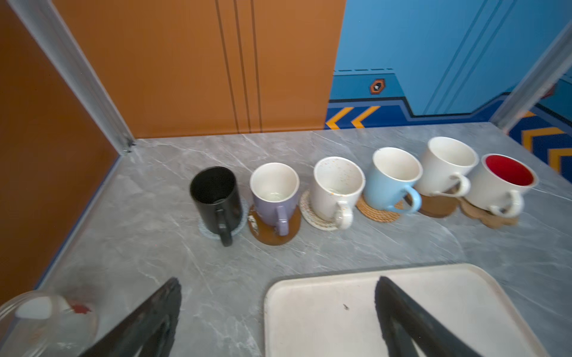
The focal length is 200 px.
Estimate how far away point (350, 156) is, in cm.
54.5
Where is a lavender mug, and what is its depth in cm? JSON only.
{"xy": [275, 180], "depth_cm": 41.0}
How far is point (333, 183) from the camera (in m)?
0.430
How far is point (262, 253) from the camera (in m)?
0.374
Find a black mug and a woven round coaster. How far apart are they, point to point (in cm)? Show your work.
Black mug: pixel (213, 187), depth ≈ 40.1 cm
Woven round coaster: pixel (380, 216), depth ≈ 42.1 cm
Offset in the image plane ≈ 34.8 cm
Depth offset = 42.1 − 40.1 = 2.0 cm
Distance = √(offset in the image plane² + depth offset²) = √(34.8² + 2.0²) = 34.9 cm
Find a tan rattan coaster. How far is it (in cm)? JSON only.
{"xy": [473, 212], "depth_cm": 42.3}
